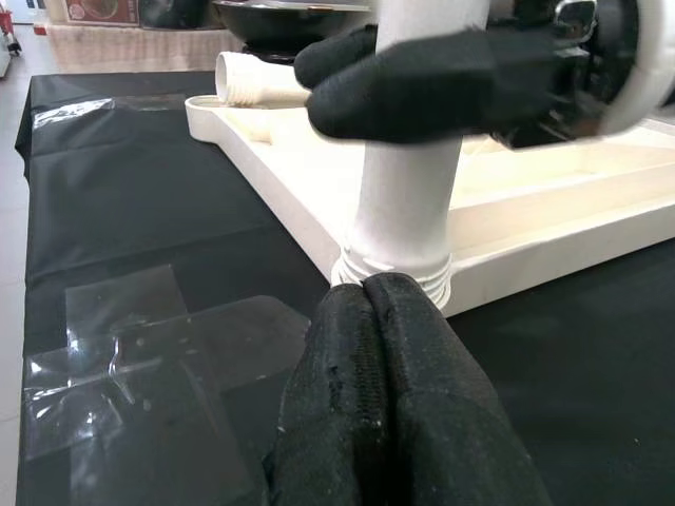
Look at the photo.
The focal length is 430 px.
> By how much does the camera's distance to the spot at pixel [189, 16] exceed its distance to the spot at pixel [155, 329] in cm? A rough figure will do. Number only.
89
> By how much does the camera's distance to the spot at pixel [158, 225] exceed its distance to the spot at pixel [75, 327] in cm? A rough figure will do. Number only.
8
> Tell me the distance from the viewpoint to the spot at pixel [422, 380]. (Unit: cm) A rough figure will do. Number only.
6
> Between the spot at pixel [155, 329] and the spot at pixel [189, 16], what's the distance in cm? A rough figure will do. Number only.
115
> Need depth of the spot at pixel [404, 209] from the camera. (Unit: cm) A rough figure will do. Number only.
17
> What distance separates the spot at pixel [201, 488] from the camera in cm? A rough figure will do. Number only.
15
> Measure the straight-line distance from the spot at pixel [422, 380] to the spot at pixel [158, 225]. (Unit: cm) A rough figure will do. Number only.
27
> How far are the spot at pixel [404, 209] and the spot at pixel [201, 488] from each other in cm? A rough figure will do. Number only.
13
